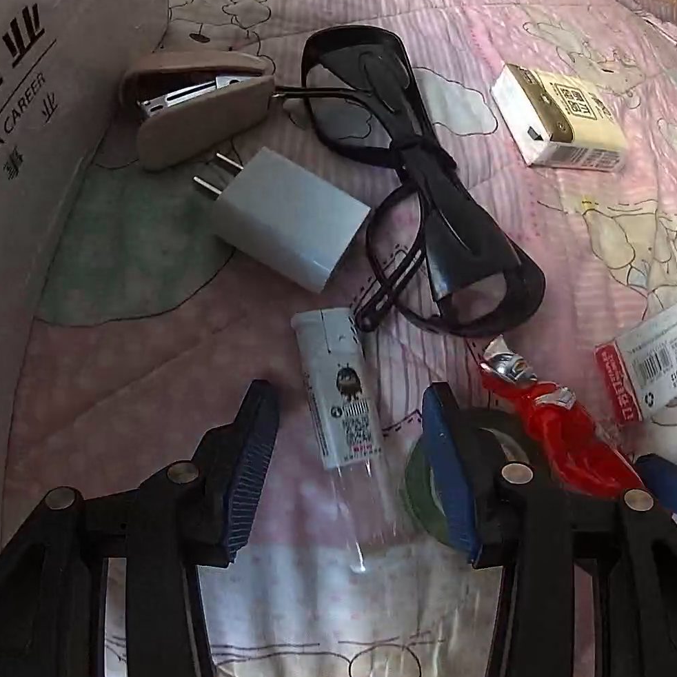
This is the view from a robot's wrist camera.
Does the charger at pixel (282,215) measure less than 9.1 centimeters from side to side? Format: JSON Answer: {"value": true}
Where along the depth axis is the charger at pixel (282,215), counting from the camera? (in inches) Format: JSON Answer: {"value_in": 5.0}
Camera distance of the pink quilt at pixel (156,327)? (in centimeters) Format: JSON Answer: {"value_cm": 12.1}
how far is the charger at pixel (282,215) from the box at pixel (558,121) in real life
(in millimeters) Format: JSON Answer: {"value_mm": 144}
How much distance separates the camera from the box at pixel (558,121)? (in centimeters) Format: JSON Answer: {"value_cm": 17.7}
